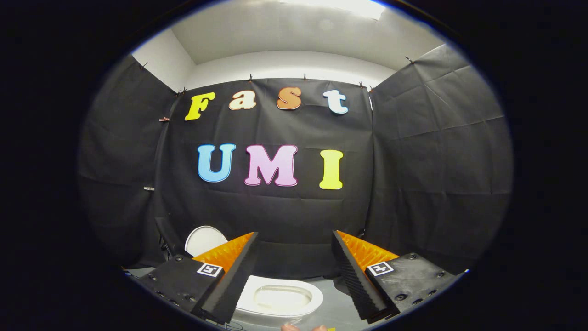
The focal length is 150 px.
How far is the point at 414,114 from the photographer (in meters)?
0.65

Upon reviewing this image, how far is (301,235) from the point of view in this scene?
3.037 ft

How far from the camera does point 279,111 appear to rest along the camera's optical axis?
3.446 feet

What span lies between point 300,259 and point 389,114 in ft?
4.47

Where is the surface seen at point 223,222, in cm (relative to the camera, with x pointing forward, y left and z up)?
(91.3, 51.5, -40.8)

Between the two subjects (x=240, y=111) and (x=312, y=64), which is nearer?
(x=240, y=111)

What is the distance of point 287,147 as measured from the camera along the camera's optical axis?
3.308 ft

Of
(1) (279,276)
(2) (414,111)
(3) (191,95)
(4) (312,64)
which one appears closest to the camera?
(2) (414,111)

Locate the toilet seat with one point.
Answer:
(280, 299)

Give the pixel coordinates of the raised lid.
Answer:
(204,239)

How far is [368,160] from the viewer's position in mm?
1029

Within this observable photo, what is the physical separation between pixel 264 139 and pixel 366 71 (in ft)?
4.59

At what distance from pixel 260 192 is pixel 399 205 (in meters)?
0.91

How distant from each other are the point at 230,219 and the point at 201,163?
0.51 metres

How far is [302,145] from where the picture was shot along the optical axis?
1.02 m

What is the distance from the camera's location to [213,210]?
91.8 cm

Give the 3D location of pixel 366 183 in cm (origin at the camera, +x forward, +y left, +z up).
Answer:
(101.0, -50.4, -9.7)

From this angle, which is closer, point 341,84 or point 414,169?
point 414,169

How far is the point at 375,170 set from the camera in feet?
3.29
